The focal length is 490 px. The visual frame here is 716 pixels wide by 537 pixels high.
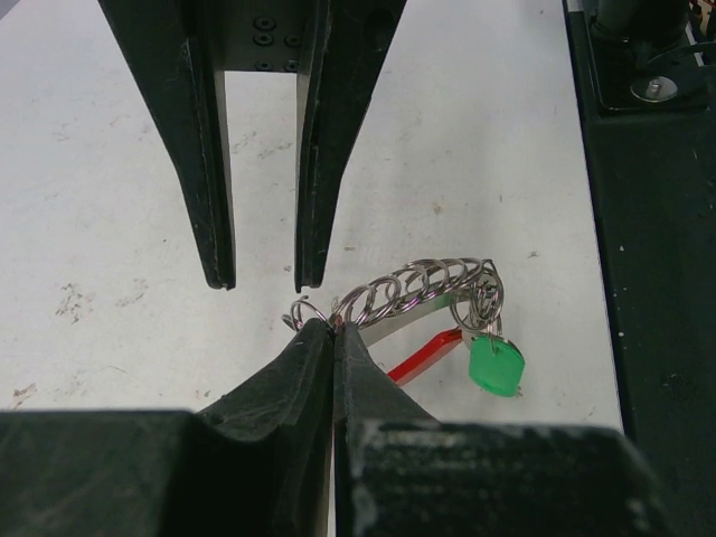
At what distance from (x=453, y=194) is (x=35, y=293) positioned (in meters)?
0.313

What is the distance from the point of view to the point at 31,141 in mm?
468

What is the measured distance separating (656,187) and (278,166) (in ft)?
0.872

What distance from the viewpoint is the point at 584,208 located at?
31.1 centimetres

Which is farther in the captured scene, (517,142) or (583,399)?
(517,142)

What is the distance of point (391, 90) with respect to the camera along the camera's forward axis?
1.357ft

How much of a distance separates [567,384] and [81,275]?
13.19 inches

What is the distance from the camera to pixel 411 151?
14.46 inches

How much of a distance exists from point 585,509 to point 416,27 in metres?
0.497

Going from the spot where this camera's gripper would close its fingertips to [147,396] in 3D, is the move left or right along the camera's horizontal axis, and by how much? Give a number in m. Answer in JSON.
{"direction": "left", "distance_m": 0.120}

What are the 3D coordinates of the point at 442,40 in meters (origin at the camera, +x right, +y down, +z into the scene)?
(0.077, -0.207, 0.442)

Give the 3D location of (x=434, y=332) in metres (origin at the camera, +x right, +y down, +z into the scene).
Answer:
(0.043, 0.036, 0.274)

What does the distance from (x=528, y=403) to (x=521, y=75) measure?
27.4 centimetres

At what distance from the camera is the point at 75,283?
35.0 centimetres

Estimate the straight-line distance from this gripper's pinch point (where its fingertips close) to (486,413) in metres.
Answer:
0.137

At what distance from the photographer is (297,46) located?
15.4 centimetres

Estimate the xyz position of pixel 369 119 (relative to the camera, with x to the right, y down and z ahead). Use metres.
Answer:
(0.010, -0.122, 0.397)

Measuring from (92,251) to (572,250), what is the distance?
0.341m

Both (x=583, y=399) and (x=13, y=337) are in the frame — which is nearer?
(x=583, y=399)

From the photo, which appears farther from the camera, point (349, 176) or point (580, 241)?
point (349, 176)

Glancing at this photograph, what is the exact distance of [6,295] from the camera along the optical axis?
35.5cm

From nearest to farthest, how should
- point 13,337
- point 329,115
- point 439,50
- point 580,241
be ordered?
1. point 329,115
2. point 580,241
3. point 13,337
4. point 439,50

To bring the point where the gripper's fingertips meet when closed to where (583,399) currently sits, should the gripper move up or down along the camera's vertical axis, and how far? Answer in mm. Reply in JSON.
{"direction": "down", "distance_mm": 48}

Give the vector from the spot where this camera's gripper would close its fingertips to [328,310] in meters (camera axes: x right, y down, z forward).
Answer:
(-0.011, 0.007, 0.152)

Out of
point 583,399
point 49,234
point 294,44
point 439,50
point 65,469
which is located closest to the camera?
point 65,469

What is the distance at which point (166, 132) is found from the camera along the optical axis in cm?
12.2

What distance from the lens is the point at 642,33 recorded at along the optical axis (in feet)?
1.209
